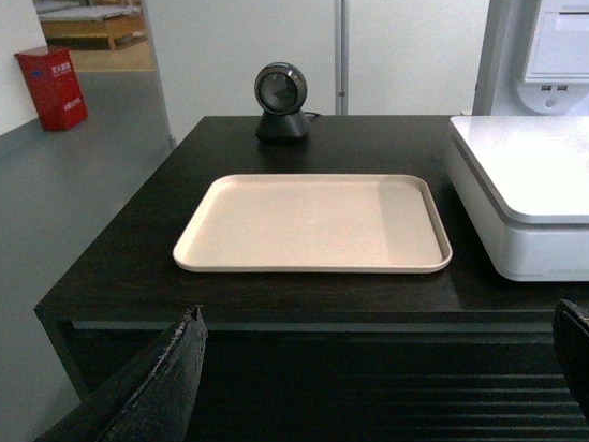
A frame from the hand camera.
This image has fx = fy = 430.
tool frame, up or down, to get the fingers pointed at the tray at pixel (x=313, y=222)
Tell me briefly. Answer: Move down.
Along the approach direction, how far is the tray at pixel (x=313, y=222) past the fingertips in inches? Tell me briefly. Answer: 15 in in the pointing direction.
